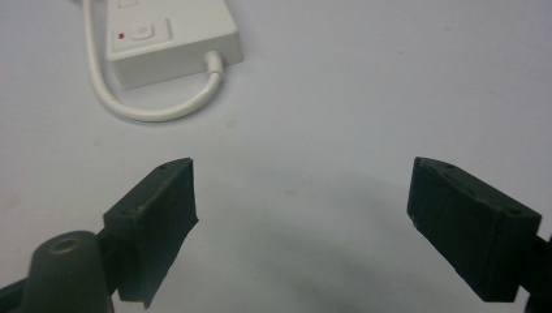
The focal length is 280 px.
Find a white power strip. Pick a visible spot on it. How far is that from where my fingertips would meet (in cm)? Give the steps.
Where the fingertips would meet: at (297, 172), depth ≈ 11.2 cm
White power strip: at (163, 31), depth ≈ 18.6 cm
Forward = object depth - fingertip depth = 18.6 - 11.2 = 7.4 cm
Right of the fingertips ≈ -8.3 cm
Down from the fingertips ≈ -8.8 cm
Distance = √(forward² + right² + down²) = √(7.4² + (-8.3)² + (-8.8)²) = 14.2 cm
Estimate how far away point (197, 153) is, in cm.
16.0
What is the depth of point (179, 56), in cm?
18.7
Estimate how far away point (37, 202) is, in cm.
14.6
